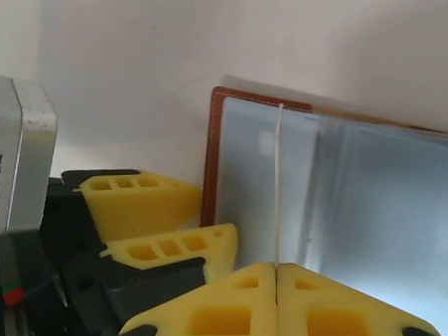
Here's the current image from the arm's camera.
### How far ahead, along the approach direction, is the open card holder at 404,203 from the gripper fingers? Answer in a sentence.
For the fingertips to be even with the open card holder at 404,203, the arm must advance 5.0 centimeters.

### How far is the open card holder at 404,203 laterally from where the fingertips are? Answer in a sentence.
Laterally, the open card holder at 404,203 lies away from the gripper tips by 4.6 centimeters right.

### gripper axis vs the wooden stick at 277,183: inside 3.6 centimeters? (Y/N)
Y

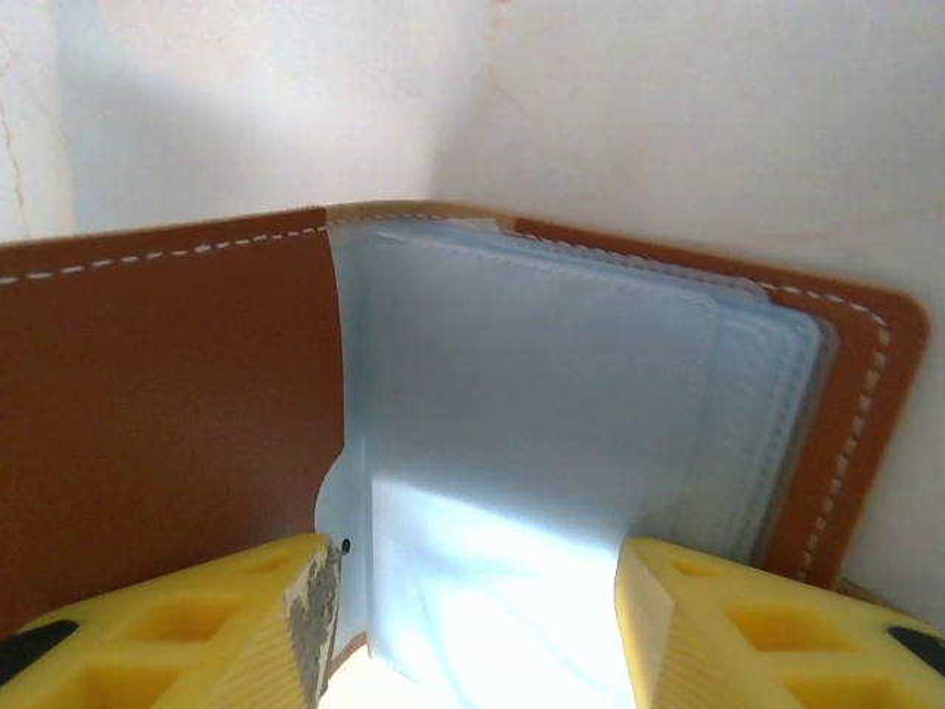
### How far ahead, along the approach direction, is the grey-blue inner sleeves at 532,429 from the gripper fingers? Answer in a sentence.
For the fingertips to be even with the grey-blue inner sleeves at 532,429, the arm must advance 1.4 centimeters.

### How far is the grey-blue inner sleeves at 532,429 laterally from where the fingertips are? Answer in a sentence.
Laterally, the grey-blue inner sleeves at 532,429 lie away from the gripper tips by 0.9 centimeters right.

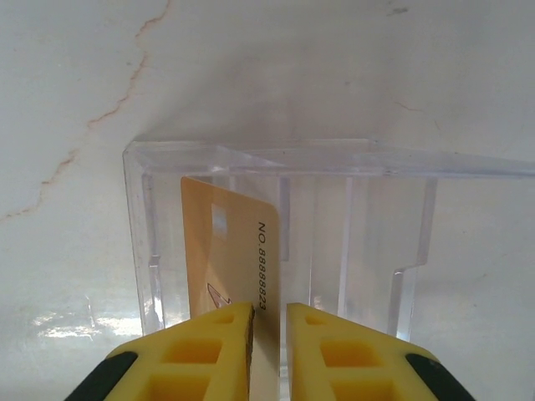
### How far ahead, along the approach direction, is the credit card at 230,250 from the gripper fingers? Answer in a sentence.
For the fingertips to be even with the credit card at 230,250, the arm must advance 0.9 centimeters.

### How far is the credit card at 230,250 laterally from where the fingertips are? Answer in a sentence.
Laterally, the credit card at 230,250 lies away from the gripper tips by 1.2 centimeters left.

